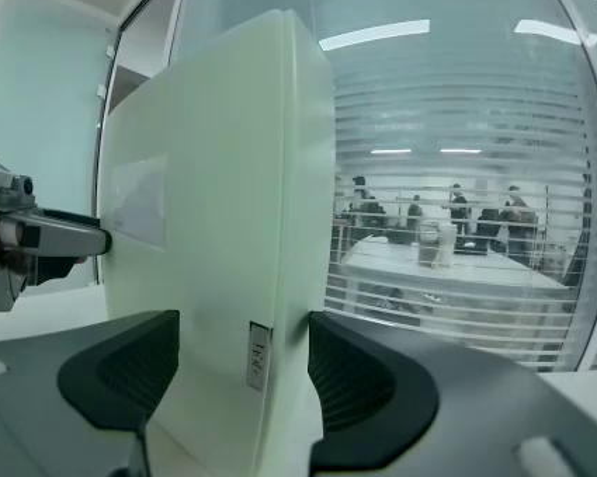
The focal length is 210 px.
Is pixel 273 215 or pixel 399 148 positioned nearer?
pixel 273 215

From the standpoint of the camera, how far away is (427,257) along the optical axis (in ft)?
1.043

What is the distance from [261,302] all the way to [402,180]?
0.320 m

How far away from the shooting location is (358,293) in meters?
0.368

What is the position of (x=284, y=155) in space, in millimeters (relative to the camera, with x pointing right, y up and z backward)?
(-4, 28, -69)

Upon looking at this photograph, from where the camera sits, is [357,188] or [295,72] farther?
[357,188]

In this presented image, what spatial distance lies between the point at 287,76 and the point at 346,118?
32.7 cm

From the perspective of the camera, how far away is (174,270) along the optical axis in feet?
0.308

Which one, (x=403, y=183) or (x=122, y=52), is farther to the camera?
(x=122, y=52)

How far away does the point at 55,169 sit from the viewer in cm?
66.2

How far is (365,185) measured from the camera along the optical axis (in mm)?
345

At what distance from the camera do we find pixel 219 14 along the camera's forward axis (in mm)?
396

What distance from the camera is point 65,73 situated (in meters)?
0.521

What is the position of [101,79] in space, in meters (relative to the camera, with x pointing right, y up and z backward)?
(-1.223, 1.038, -0.737)

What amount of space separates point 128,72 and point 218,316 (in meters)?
1.987

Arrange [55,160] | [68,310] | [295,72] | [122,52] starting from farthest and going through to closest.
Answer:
[122,52], [55,160], [68,310], [295,72]

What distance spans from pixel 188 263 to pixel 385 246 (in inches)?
12.49

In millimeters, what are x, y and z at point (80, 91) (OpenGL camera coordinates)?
(-1295, 901, -652)

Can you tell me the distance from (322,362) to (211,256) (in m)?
0.063

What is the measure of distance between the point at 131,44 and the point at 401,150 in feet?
6.205

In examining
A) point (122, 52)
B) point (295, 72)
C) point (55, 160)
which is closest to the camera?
point (295, 72)

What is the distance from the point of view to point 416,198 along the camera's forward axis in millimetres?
316

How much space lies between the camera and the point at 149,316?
6.7 centimetres
